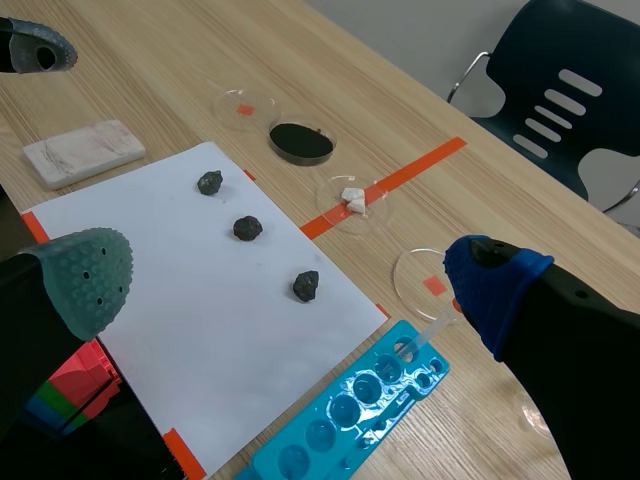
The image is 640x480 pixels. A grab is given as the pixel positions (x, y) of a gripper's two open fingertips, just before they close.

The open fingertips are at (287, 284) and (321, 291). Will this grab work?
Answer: Yes

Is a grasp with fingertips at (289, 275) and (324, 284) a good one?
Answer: Yes

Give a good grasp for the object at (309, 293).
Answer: [[283, 281], [325, 295]]

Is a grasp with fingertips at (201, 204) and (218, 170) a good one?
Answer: Yes

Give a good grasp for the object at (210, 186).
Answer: [[186, 186], [232, 186]]

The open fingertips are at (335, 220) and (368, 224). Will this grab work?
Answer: No

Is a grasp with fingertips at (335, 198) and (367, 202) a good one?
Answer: Yes

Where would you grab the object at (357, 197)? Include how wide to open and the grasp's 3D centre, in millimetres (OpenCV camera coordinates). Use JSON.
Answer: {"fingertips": [[340, 221], [366, 185]], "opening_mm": 73, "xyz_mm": [33, -42, 462]}

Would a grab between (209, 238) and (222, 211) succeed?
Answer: No

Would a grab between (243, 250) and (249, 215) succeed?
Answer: Yes

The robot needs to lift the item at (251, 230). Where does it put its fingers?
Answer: [[225, 248], [268, 216]]

